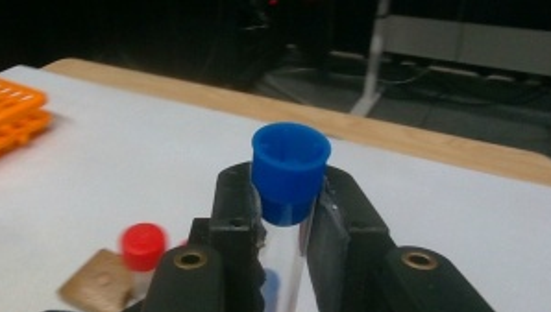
1. the spot at [400, 276] or the spot at [254, 111] nearer to camera
Format: JSON
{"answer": "spot at [400, 276]"}
2. Checking: how far is the spot at [74, 255] from my camera right now? Use centimetres. Format: JSON
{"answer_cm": 32.3}
3. Who's closer to the camera, the spot at [398, 152] or the spot at [219, 67]? Format: JSON
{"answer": "spot at [398, 152]"}
4. What is the direct line distance between the spot at [219, 67] and the spot at [502, 141]? Use centimetres. Format: JSON
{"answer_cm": 115.6}
5. What's the distance to the spot at [63, 165] from the camera position? Use centimetres. Format: JSON
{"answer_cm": 42.7}
6. Distance between the spot at [254, 111] and the spot at [74, 255] please
Use centimetres. Format: JSON
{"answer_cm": 31.4}
7. Tell me the distance from the viewpoint to the spot at [502, 141]. Use centimetres. Format: JSON
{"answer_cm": 160.8}
